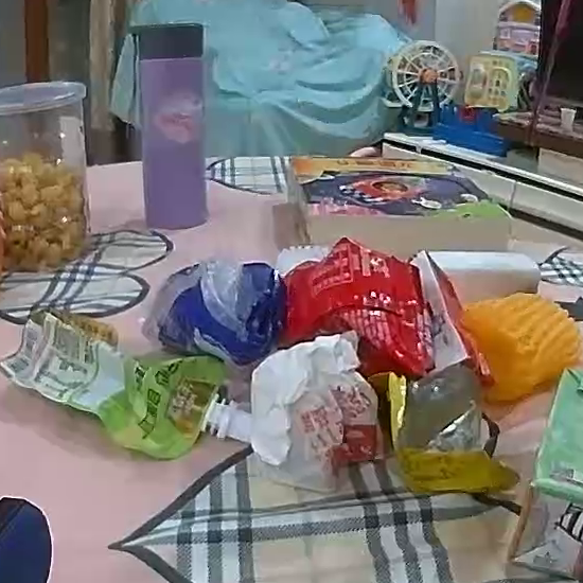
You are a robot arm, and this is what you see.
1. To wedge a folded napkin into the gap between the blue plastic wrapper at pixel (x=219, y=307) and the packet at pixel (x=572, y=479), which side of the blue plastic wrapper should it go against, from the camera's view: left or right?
Right.
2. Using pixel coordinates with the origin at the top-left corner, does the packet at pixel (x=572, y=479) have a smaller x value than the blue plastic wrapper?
No.
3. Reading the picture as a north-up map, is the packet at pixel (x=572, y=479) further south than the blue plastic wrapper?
Yes.
